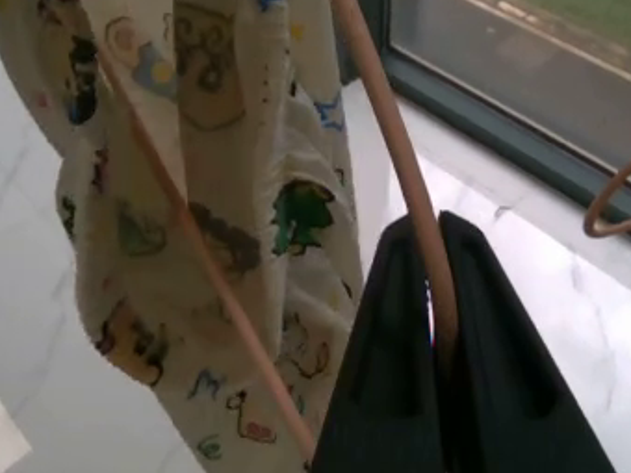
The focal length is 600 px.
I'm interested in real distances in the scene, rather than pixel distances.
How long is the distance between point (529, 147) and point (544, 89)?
14.4cm

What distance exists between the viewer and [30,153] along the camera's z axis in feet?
5.486

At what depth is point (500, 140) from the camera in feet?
4.916

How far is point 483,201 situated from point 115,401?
0.933m

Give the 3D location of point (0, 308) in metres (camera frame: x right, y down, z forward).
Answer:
(-0.678, 0.159, 1.364)

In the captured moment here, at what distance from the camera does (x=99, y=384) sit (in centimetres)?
124.1

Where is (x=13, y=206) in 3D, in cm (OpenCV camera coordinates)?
(-73.7, -7.2, 155.3)

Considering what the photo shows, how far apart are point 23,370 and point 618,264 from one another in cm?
129.8

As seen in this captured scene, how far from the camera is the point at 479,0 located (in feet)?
4.653

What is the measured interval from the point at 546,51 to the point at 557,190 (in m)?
0.335

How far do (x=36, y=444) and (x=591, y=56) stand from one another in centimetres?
138.4

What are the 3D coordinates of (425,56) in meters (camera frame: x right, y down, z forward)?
(0.314, -0.503, 1.661)

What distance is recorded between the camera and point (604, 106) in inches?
51.50

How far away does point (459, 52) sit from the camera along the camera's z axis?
156.5cm

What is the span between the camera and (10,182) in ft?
5.263

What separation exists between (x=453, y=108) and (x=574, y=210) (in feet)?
1.379

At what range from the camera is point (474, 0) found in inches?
56.41

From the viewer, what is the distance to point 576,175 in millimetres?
1394
